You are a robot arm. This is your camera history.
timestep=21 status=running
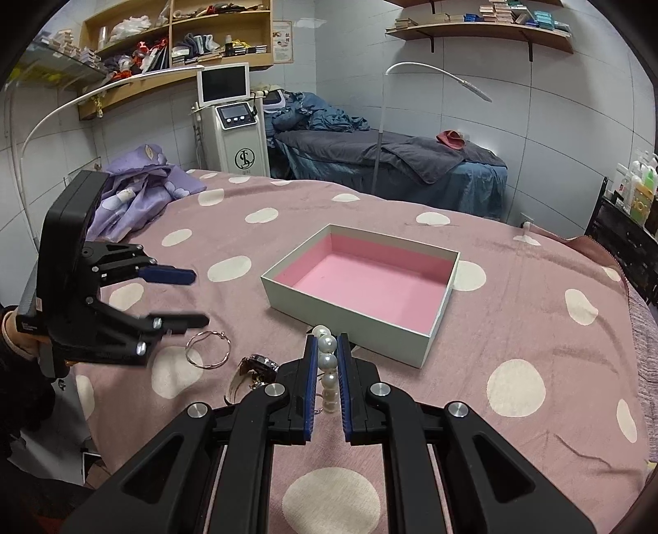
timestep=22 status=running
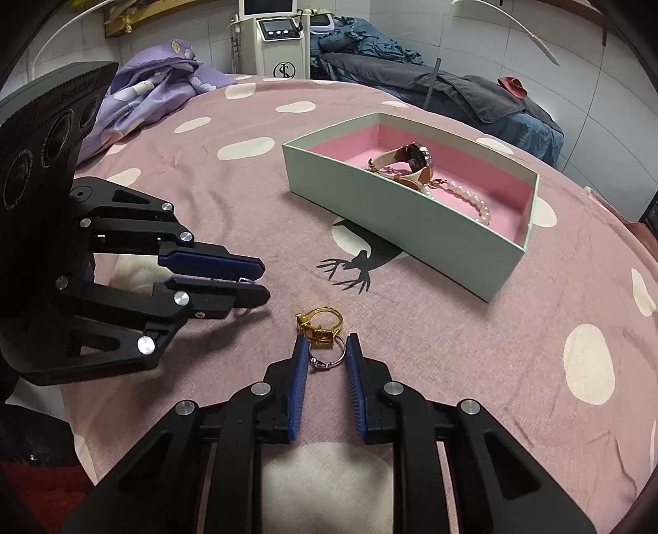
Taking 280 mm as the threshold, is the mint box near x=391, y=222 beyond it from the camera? No
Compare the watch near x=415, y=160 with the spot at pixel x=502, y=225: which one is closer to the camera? The spot at pixel x=502, y=225
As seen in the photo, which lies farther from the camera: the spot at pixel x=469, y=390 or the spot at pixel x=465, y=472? The spot at pixel x=469, y=390
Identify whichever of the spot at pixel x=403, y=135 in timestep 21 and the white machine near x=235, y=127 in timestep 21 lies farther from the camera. The spot at pixel x=403, y=135 in timestep 21
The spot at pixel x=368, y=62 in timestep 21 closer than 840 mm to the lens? No
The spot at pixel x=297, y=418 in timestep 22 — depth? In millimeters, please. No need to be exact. 77 mm
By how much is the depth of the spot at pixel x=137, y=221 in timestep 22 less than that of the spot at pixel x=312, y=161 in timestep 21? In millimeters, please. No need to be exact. 1327 mm
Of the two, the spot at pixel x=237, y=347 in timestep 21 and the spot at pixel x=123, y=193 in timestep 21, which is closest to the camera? The spot at pixel x=237, y=347 in timestep 21
